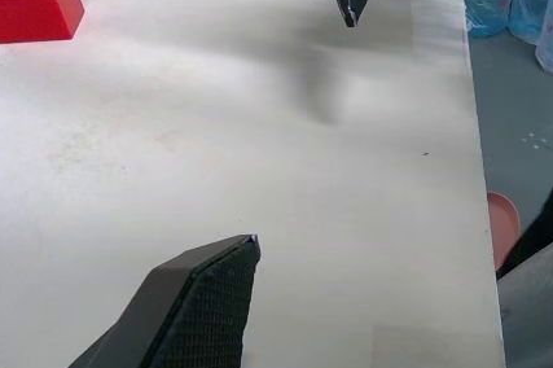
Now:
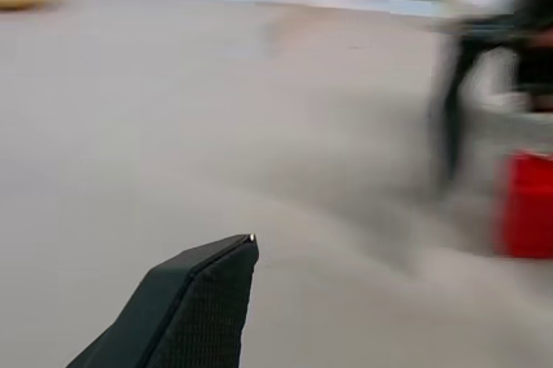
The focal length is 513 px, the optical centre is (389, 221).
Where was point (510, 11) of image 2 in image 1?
out of view
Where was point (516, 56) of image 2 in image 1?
out of view
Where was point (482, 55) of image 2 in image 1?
out of view
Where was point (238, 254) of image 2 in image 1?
on the gripper
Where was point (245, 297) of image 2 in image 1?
on the gripper
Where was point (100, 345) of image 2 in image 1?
on the gripper
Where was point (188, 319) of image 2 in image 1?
on the gripper
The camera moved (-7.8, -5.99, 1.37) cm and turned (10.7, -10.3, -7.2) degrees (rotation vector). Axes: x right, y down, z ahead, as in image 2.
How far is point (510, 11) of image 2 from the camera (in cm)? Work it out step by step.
In image 1: out of view, so can't triangulate
Depth by eye ~ 23.4 cm
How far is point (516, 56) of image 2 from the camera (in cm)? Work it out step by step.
In image 1: out of view, so can't triangulate
Depth by eye ~ 24.1 cm
